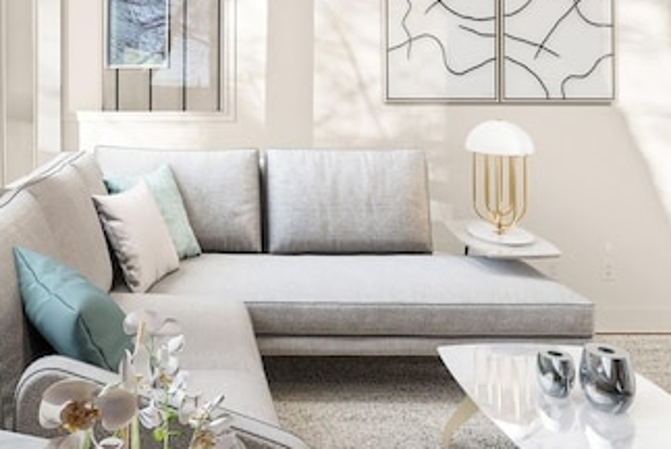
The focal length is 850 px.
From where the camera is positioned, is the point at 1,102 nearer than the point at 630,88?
Yes

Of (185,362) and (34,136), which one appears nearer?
(185,362)

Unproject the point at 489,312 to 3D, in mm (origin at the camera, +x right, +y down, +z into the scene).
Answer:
(563, 323, 3097)

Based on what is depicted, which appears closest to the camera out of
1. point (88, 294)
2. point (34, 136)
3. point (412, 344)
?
point (88, 294)

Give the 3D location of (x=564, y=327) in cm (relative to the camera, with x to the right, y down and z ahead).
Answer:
(83, 38, 305)

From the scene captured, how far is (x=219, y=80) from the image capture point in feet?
16.1

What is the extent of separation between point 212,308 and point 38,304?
3.18 ft

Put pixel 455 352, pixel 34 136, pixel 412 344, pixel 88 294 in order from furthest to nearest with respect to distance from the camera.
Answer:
pixel 34 136 > pixel 412 344 > pixel 455 352 > pixel 88 294

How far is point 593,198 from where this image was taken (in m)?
4.36

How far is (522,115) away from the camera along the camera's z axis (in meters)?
4.40

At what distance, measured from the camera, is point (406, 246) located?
3.90m

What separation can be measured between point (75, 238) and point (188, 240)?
1.12 metres

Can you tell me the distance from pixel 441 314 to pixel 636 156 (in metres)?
1.83

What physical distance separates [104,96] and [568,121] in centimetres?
256

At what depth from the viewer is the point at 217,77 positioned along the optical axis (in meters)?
4.93

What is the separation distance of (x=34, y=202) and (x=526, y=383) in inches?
53.9

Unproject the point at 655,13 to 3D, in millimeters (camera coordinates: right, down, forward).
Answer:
(1679, -1111, 4273)

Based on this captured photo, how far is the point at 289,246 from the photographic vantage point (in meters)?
3.92

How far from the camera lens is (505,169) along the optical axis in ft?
14.3

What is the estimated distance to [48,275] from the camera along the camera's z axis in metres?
1.93

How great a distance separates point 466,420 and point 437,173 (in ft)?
6.50

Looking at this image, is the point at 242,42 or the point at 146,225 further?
the point at 242,42

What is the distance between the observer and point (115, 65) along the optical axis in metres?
4.88
